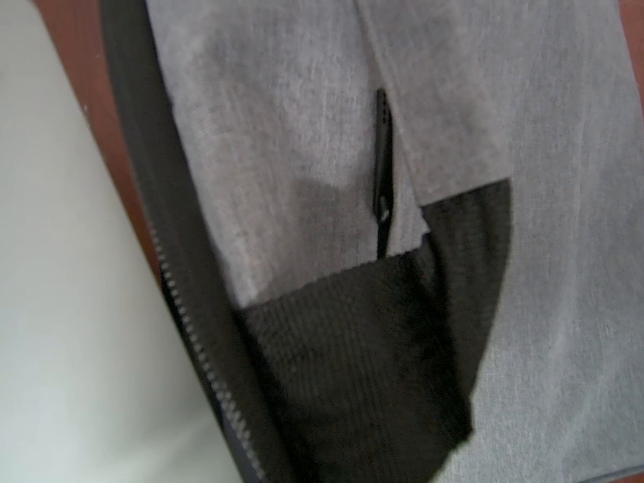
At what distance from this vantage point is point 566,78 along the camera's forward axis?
0.505ft

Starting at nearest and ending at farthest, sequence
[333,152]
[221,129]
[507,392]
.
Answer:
[221,129], [333,152], [507,392]

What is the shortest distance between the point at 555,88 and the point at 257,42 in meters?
0.17

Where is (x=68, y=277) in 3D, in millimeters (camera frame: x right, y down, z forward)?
(-96, 13, 105)

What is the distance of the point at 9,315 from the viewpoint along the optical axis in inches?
3.98

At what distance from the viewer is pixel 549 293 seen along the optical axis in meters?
0.15

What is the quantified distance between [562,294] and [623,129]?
0.11 m

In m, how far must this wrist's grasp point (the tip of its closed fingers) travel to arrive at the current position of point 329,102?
0.10

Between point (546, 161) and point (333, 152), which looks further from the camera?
point (546, 161)

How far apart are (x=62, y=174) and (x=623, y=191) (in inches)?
11.70

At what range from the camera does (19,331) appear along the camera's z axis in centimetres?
10.0

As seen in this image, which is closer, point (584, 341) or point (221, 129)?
point (221, 129)

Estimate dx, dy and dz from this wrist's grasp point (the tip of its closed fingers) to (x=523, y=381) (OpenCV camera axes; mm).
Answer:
(102, 18, 43)

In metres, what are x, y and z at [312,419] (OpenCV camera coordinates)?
(-0.002, 0.045, 0.074)

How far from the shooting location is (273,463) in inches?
2.78

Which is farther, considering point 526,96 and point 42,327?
point 526,96

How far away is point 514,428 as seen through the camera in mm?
137

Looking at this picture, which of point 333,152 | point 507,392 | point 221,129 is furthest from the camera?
point 507,392

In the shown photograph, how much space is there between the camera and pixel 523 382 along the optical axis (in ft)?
0.46

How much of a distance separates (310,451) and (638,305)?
0.20 m

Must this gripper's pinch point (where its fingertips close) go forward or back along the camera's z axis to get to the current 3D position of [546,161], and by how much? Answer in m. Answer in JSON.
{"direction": "forward", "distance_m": 0.056}

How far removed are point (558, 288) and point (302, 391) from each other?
15.5 cm

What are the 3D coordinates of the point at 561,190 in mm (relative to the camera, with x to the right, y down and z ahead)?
(138, -27, 153)

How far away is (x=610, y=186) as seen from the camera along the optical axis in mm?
159

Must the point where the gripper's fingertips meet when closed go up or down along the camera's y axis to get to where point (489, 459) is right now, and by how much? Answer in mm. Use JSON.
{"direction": "down", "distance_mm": 53}

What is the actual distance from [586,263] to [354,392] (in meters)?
0.17

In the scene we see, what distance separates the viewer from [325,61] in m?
0.11
